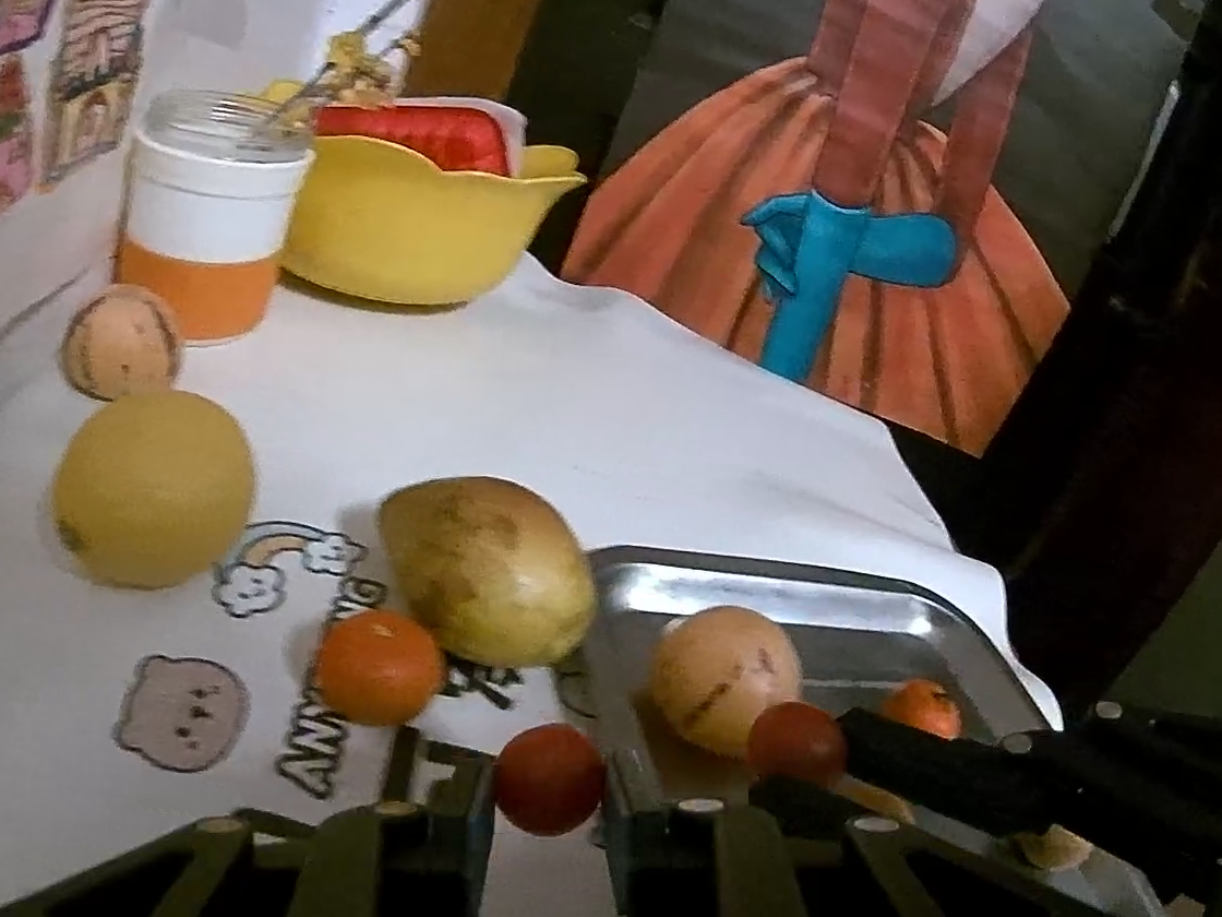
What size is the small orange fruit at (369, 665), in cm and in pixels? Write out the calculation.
Physical size: about 3.2 cm
Endpoints: (320, 649), (440, 689)
Size in the image = sqrt((440 - 320)^2 + (689 - 649)^2) = 126 px
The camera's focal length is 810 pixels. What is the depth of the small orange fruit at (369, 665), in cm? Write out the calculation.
Depth = focal length * physical size / size in the image = 810 * 3.2 / 126 = 20.6 cm
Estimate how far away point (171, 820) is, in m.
0.165
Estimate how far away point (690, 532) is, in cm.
35.0
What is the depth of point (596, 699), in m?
0.231
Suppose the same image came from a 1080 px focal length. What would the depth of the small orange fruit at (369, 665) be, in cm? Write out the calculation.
Depth = focal length * physical size / size in the image = 1080 * 3.2 / 126 = 27.4 cm
